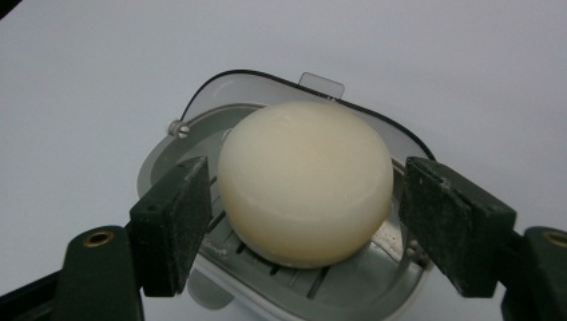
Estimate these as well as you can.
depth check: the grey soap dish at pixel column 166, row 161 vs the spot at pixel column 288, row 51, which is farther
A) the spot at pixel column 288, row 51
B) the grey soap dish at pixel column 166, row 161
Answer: A
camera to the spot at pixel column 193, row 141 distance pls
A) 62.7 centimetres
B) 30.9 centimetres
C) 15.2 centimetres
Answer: C
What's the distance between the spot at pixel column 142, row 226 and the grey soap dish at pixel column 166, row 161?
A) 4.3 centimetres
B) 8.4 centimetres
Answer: B
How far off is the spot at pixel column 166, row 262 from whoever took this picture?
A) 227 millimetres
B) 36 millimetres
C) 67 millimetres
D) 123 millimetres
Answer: C
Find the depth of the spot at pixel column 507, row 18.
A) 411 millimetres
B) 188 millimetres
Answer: B
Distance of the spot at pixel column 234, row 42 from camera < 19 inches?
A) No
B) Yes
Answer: B
